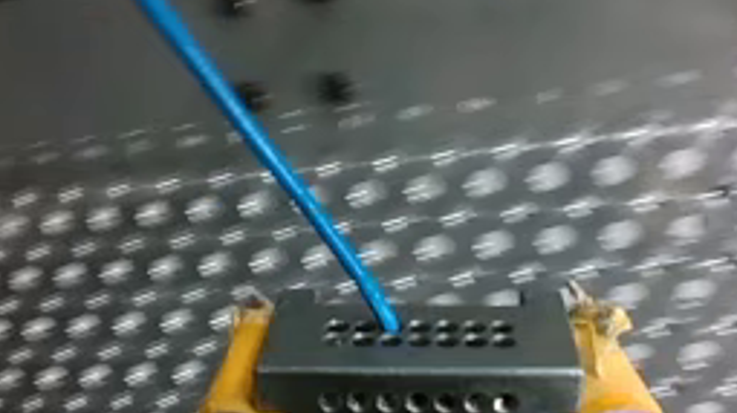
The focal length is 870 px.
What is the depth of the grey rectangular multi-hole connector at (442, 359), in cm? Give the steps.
Real span ≈ 4.1 cm
Edges: (261, 359), (576, 359)
Apparent span = 576 − 261 = 315 px
Depth = focal length × real span / apparent span = 870 × 4.1 / 315 = 11.3 cm
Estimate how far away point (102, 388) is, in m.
0.333
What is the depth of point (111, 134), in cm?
30.6
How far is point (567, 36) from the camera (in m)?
0.261
